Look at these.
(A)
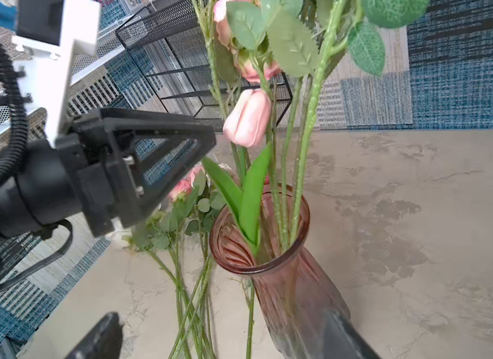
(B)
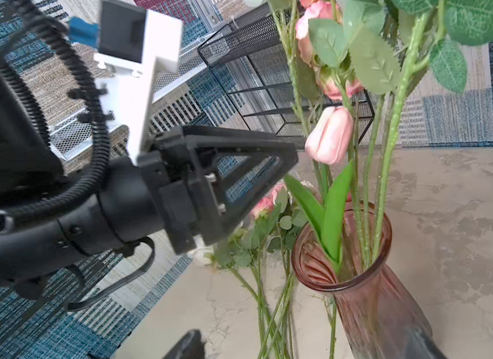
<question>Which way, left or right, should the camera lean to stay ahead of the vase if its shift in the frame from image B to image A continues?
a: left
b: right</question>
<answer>a</answer>
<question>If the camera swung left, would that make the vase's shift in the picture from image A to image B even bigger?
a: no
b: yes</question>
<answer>b</answer>
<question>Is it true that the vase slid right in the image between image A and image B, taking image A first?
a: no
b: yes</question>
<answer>b</answer>
